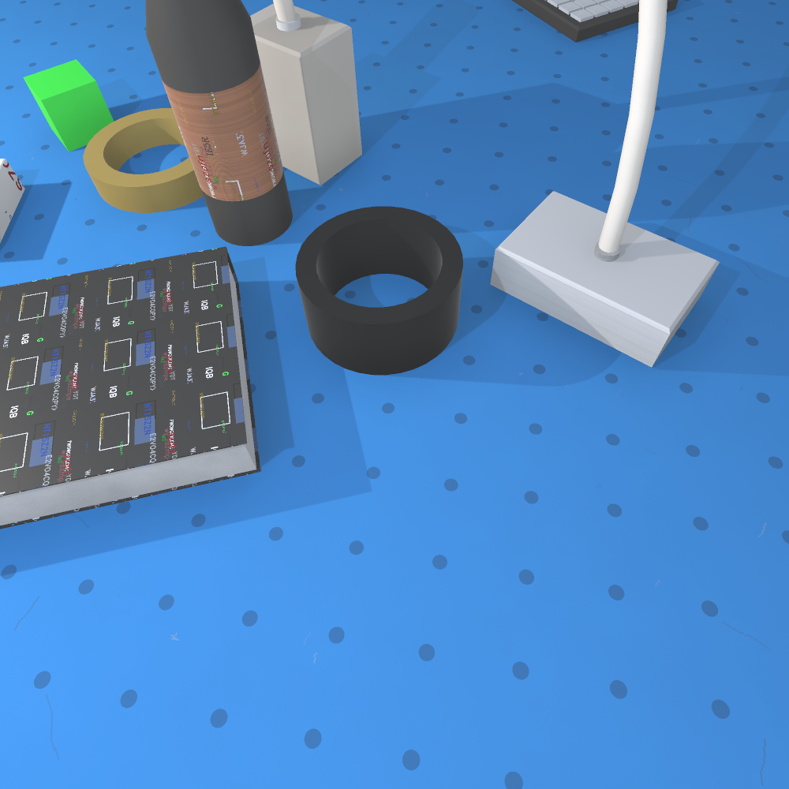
Distance (the cube @ (70, 102), the spot at (390, 247)) ... 0.31 metres
distance from camera to the cube @ (70, 102) ... 0.49 metres
distance camera to the spot at (659, 313) ... 0.34 metres
the spot at (600, 28) minus the spot at (166, 1) depth ... 0.28 metres
the spot at (134, 1) distance from lens ... 0.67 metres
the spot at (659, 313) / the spot at (134, 1) distance ... 0.69 metres
